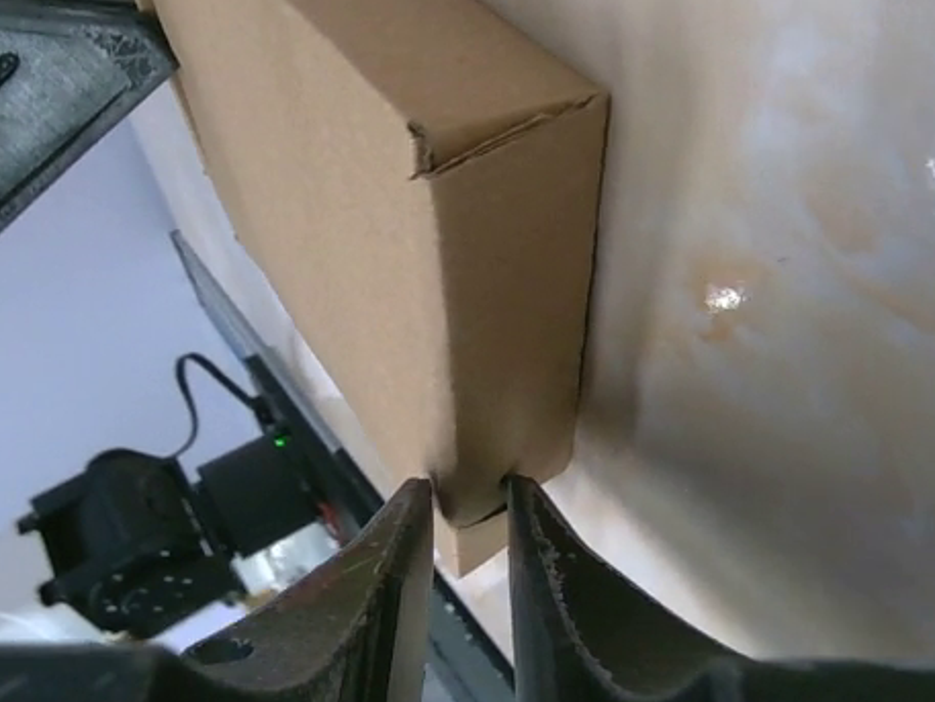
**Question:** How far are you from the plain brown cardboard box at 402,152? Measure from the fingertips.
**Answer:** 2.8 in

